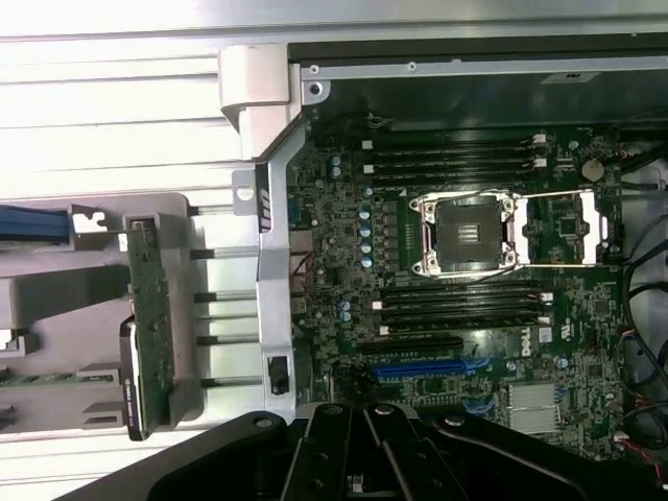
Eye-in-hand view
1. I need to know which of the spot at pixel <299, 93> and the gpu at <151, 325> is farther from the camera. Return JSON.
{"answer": "gpu at <151, 325>"}
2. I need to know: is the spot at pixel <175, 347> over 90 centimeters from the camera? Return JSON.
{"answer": false}
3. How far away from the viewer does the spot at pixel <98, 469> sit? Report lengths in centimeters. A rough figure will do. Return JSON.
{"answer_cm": 38}
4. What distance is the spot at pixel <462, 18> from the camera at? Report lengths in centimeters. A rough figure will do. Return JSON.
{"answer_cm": 37}
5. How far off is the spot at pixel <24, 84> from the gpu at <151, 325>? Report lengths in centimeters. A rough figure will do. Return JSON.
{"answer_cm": 26}
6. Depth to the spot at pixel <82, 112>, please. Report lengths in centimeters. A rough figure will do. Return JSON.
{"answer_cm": 37}
